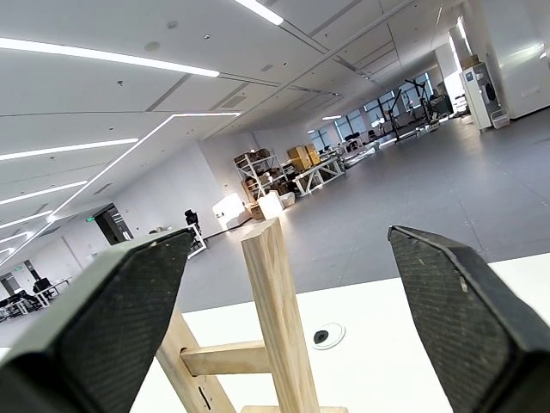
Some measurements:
Does the surface at x=515, y=385 lie beyond 3.4 cm of the camera?
(A) Yes
(B) No
-> A
Give me the direct distance from the surface at x=526, y=261 to the surface at x=515, y=385.
(A) 44.4 cm
(B) 23.8 cm
-> A
How far away from the viewer does the surface at x=170, y=233 sit?
(A) 8.5 cm
(B) 25.3 cm
(C) 14.7 cm
(D) 43.5 cm
-> A
Which is farther away in this picture, the surface at x=353, y=387 or the surface at x=166, y=312?
(A) the surface at x=166, y=312
(B) the surface at x=353, y=387
-> B
